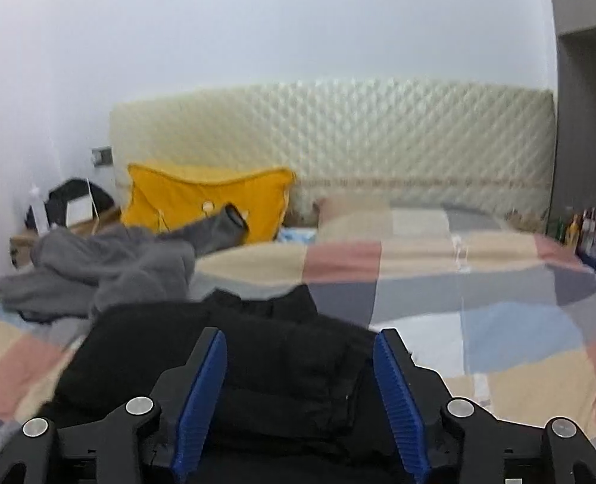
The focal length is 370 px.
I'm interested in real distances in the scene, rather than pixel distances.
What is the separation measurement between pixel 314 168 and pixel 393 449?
3.204 feet

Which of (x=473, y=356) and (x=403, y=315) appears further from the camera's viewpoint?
(x=403, y=315)

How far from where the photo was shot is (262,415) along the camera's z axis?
0.368m

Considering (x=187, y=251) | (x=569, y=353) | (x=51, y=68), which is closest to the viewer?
(x=569, y=353)

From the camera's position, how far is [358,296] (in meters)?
0.746

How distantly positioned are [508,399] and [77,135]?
179.3 cm

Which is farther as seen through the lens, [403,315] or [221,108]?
[221,108]

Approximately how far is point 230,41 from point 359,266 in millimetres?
928

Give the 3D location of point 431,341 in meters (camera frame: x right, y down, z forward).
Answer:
(0.229, 0.171, 0.587)

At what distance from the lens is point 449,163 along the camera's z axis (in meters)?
1.103

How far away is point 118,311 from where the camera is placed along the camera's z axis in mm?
469

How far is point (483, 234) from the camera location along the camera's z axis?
879mm

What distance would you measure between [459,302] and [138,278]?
0.647 m

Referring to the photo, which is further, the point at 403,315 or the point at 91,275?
the point at 91,275

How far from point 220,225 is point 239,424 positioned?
28.61 inches

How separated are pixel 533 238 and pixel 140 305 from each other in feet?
3.044

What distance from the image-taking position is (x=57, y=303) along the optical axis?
705mm

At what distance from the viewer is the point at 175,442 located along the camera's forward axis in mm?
66

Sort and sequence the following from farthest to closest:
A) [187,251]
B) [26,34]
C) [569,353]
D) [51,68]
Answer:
[51,68], [26,34], [187,251], [569,353]

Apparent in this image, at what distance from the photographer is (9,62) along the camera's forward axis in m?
1.077

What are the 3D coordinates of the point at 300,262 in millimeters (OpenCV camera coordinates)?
(5, 46, 846)

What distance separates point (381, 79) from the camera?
42.23 inches

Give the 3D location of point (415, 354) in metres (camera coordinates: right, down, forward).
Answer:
(0.196, 0.187, 0.571)
